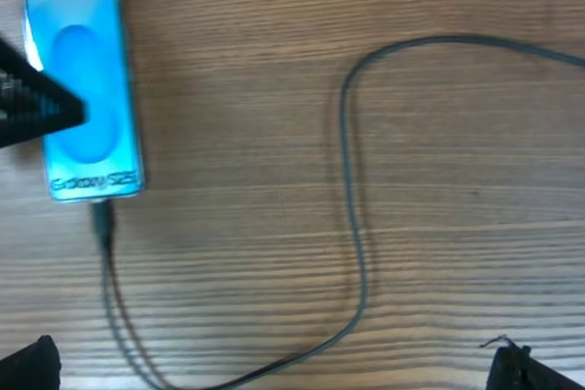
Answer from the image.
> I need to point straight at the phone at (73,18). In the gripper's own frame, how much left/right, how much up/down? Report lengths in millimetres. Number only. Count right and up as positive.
(-139, 61)
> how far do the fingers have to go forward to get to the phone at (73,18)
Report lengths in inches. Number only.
10.0
